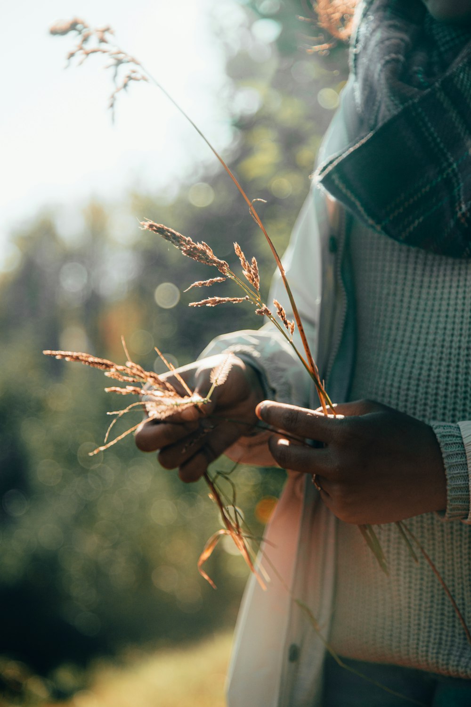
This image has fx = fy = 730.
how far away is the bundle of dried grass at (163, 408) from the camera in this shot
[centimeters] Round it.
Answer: 60 cm
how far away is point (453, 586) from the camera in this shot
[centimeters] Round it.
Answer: 68 cm
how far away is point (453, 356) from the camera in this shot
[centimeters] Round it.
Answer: 70 cm
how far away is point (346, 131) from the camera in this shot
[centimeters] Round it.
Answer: 80 cm
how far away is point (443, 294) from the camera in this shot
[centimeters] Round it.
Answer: 71 cm
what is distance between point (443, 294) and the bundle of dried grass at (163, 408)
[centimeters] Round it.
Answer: 31 cm
